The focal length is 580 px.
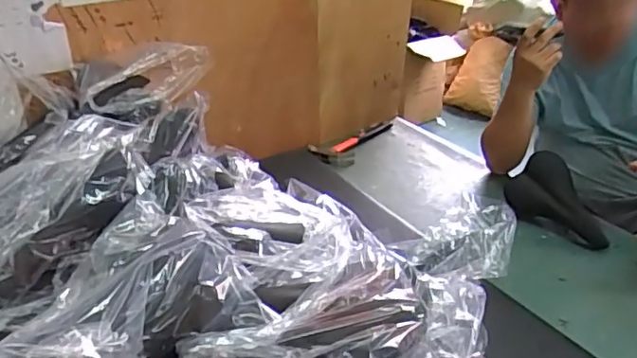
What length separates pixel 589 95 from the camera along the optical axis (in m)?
1.529

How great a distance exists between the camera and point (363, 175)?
1.599 metres

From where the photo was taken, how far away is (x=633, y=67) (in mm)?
1463

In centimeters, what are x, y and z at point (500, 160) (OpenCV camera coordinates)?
(51.0, -5.2, 161.3)

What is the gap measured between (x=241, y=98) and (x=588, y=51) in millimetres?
915

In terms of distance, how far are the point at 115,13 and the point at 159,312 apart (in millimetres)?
841

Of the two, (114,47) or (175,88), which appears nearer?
(175,88)

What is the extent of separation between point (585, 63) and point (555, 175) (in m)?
0.332

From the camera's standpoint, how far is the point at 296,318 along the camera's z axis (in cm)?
67.3

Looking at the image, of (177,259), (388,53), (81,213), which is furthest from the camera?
(388,53)

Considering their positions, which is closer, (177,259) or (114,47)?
(177,259)

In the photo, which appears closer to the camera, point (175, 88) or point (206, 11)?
point (175, 88)

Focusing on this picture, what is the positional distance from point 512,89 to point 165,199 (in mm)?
989

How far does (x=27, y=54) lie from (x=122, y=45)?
0.190 m

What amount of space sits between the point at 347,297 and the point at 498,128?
96.8 centimetres

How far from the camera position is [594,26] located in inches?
55.07

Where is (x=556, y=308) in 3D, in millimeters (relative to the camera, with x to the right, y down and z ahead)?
(472, 256, 1143)

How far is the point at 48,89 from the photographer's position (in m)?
1.139

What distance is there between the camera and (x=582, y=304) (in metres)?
1.145

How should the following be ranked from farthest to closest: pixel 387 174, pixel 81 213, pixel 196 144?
pixel 387 174, pixel 196 144, pixel 81 213

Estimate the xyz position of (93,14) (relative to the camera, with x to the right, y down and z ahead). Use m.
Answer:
(-0.472, -0.345, 1.210)

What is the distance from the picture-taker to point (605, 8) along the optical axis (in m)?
1.369

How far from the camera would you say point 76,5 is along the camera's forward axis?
1186 mm
